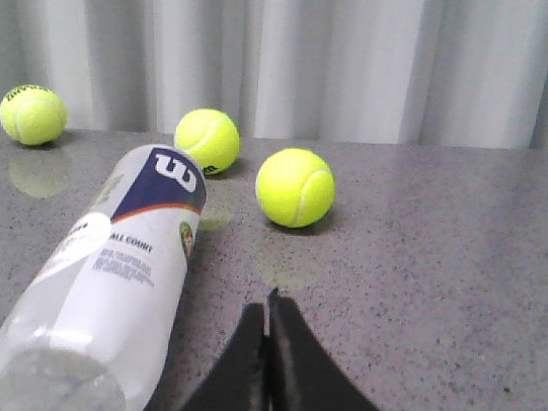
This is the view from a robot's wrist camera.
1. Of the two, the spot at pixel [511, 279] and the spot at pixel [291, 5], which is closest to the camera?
The spot at pixel [511, 279].
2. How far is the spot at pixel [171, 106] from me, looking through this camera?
Around 63.9 centimetres.
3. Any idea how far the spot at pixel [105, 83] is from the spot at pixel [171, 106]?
Around 8.4 centimetres.
